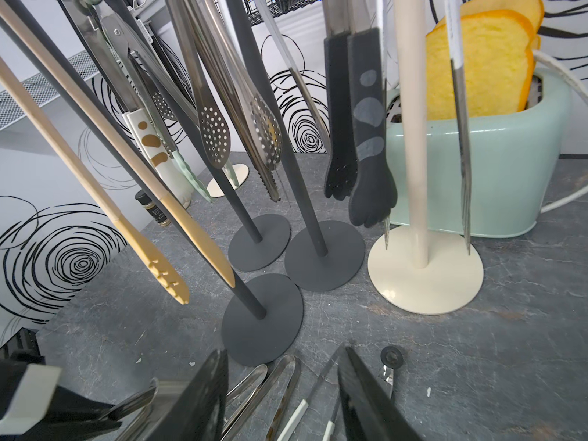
<question>If this photo were placed immediately to the left of another photo, would the mint-green toaster at 515,143 be closer to the join than to this photo's outer edge?</question>
<answer>Yes</answer>
<question>Which of the gripper's sides, right or left, faces away from the mint-green toaster at 515,143 from the wrist camera's view?</question>
<answer>Left</answer>
<question>Where would the yellow bread slice at 498,32 land, top or bottom, once the image is given a quarter-turn clockwise?</question>
<answer>Bottom</answer>
<question>Tapping the yellow bread slice at 498,32 on its left edge sends it which way, toward the centre or away from the centre of the image?</question>
<answer>Away from the centre</answer>
